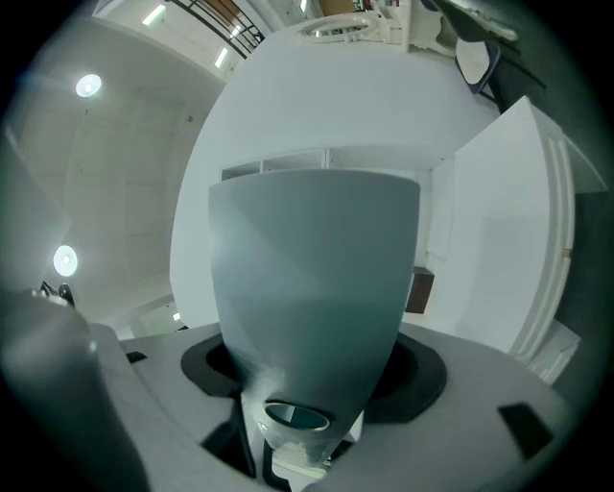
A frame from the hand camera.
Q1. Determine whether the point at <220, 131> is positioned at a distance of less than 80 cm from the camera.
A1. no

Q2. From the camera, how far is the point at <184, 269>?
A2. 141.0 cm

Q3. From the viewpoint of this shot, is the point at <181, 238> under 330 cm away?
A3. yes

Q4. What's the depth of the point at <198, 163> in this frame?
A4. 115.9 cm

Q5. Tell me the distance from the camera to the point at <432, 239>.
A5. 54.3 cm

